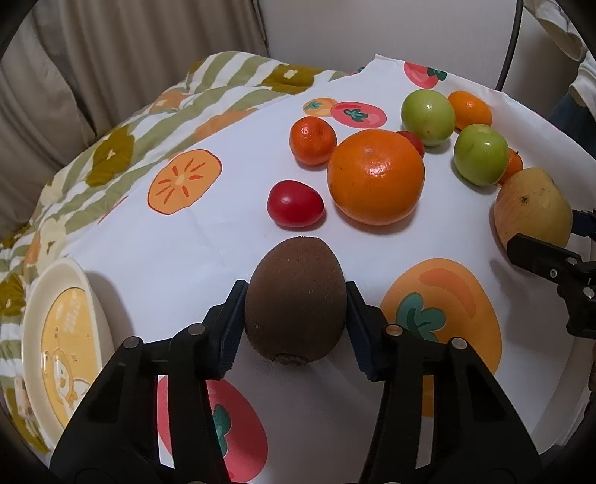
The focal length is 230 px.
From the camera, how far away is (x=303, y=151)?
0.165 m

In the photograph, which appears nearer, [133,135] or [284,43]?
[133,135]

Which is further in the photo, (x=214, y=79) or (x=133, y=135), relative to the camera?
(x=214, y=79)

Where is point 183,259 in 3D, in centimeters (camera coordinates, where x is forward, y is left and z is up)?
(14.8, 7.9, -2.2)

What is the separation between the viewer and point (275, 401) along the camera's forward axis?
0.312 feet

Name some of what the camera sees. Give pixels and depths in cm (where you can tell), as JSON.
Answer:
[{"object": "striped quilt", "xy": [123, 148], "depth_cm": 56.1}, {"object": "white fruit-print cloth", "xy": [209, 238], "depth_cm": 15.5}, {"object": "cream plate", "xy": [75, 346]}, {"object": "brown kiwi", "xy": [294, 319], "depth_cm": 8.4}, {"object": "cherry tomato", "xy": [294, 205], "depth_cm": 13.7}]

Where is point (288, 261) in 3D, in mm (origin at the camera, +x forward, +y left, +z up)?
(99, 3, -14)

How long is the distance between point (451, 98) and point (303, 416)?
0.304 meters

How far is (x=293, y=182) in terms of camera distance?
0.470 feet

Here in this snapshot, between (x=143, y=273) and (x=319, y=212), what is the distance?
13.8 cm

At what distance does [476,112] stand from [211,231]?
279 mm

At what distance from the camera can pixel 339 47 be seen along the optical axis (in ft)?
2.376

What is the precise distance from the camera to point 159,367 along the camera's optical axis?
0.191ft

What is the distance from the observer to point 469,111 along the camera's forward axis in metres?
0.163

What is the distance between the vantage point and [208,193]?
18.0 cm

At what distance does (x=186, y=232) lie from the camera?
160mm

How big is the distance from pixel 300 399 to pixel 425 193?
0.532 feet

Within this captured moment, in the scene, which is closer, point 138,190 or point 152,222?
point 152,222
